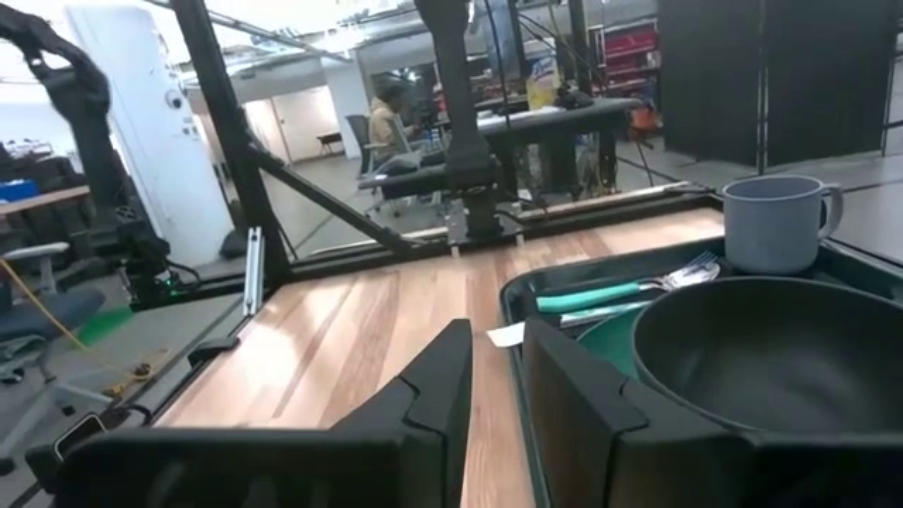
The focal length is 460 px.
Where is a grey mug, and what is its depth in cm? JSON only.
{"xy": [769, 223], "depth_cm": 44.5}
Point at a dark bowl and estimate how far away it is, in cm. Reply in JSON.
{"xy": [764, 353], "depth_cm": 30.5}
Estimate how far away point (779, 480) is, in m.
0.036
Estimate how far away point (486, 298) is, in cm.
58.6
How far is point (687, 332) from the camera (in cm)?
31.0
